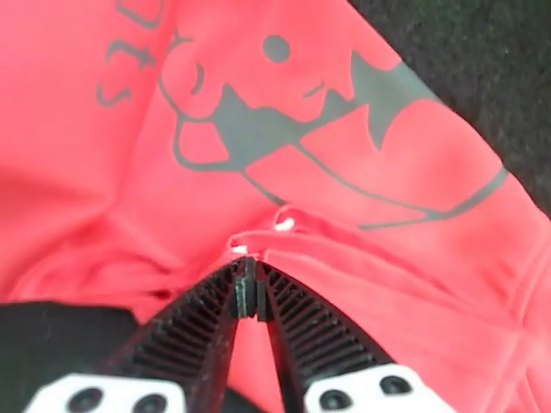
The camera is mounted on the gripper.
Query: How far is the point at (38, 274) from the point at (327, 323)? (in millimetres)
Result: ~123 millimetres
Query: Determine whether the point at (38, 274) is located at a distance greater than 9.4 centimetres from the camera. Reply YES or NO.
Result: YES
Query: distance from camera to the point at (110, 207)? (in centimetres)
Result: ~16 centimetres
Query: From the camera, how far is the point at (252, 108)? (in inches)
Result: ~6 inches
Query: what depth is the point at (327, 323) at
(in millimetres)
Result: ~94 millimetres
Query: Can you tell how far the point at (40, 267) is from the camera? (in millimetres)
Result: ~153 millimetres
